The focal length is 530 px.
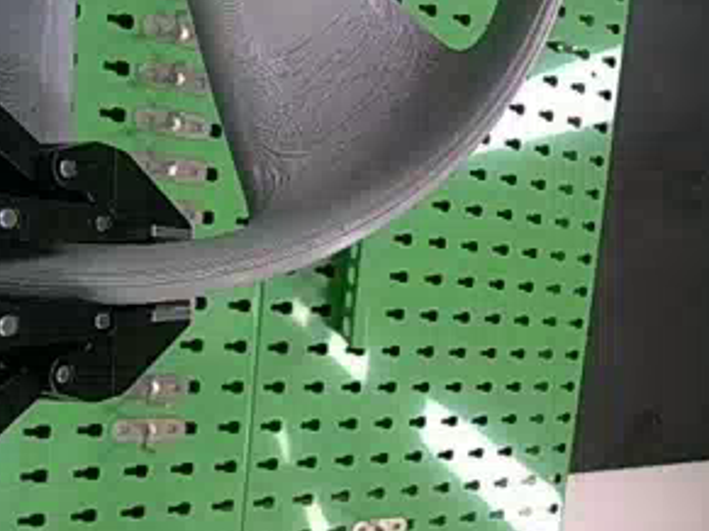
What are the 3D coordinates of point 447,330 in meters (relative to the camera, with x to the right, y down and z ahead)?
(0.129, 0.089, 0.719)

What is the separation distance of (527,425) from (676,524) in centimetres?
53.5

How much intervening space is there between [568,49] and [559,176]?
183 mm

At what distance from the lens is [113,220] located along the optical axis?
123mm

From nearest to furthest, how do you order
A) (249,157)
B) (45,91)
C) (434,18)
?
1. (45,91)
2. (249,157)
3. (434,18)

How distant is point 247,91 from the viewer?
14.6cm

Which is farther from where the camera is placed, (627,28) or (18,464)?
(627,28)

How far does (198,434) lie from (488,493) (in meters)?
0.424

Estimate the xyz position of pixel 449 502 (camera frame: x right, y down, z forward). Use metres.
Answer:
(0.137, 0.343, 0.741)

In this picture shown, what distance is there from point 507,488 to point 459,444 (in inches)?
4.63

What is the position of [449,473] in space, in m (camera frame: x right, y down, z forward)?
(0.137, 0.298, 0.737)

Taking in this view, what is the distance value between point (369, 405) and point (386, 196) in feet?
1.931

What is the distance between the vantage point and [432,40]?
0.552 feet

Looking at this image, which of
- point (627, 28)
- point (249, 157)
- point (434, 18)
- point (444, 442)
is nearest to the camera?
point (249, 157)

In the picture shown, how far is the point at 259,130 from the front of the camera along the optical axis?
14.9 centimetres

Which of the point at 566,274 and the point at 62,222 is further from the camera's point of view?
the point at 566,274

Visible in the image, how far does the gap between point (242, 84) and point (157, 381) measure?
0.545 meters

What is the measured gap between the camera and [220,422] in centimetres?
64.4

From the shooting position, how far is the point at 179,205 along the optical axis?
611 mm

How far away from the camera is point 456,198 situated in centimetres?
70.7

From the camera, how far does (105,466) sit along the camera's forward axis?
2.015 feet

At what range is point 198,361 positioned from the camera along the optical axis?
63.2cm

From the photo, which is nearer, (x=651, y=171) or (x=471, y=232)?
(x=471, y=232)
